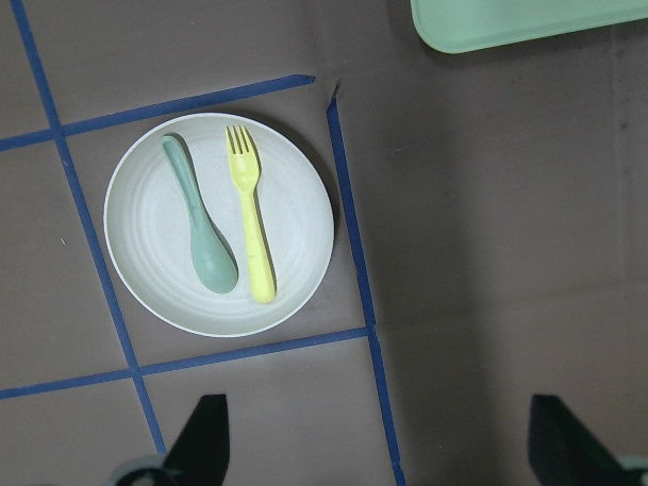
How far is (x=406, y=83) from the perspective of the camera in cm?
42.0

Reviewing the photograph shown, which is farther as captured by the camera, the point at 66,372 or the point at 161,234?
the point at 66,372

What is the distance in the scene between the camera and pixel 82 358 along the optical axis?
1.604 ft

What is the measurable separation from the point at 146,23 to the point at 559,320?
454mm

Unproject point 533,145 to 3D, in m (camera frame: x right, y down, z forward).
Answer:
(0.182, -0.085, 0.428)

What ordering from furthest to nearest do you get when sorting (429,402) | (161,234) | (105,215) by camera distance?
(429,402) → (161,234) → (105,215)

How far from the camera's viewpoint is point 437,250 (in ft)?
1.489

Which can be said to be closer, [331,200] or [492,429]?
[331,200]

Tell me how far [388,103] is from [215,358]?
29.2 cm

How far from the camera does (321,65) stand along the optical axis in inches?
16.47

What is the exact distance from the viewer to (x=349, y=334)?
477 millimetres

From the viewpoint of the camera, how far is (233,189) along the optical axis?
44.5 centimetres

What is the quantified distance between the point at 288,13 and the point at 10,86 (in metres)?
0.249

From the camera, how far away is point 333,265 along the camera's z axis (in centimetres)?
46.2

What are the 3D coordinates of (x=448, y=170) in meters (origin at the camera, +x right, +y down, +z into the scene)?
(0.110, -0.064, 0.436)

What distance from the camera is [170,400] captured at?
1.634 feet

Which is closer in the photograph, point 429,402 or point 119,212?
point 119,212

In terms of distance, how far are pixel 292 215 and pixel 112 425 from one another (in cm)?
29.1

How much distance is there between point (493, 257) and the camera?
1.489 ft

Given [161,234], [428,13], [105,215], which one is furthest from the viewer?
[161,234]

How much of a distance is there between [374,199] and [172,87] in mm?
200

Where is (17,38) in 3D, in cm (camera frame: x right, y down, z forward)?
(-25.9, -17.3, 41.8)

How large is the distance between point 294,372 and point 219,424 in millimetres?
360
